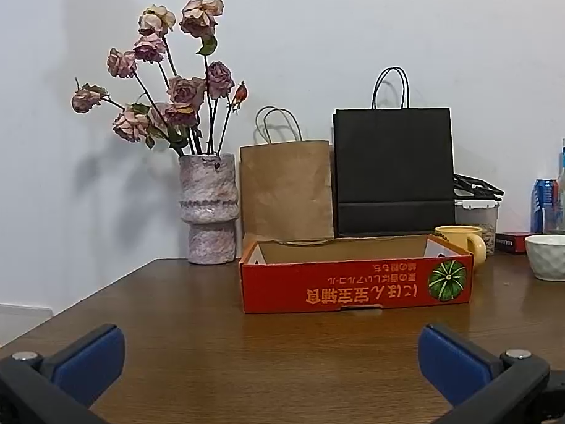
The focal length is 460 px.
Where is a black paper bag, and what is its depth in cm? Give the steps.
Location: (393, 157)
Endpoints: (334, 153), (451, 149)
Apparent span = sqrt((451 - 334)**2 + (153 - 149)**2) = 117 px
Physical span ~ 24.9 cm
Distance from the camera = focal length * physical span / apparent span = 460 * 24.9 / 117 = 97.9 cm
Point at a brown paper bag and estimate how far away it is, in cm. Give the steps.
Location: (287, 196)
Endpoints: (239, 176), (330, 172)
Apparent span = sqrt((330 - 239)**2 + (176 - 172)**2) = 91 px
Physical span ~ 20.5 cm
Distance from the camera = focal length * physical span / apparent span = 460 * 20.5 / 91 = 103.6 cm
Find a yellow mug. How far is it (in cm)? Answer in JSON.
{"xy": [472, 235], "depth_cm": 79.0}
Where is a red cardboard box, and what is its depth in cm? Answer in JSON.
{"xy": [348, 271], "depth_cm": 60.2}
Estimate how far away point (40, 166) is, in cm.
112.7
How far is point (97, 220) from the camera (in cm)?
112.4
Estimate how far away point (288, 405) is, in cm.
36.0
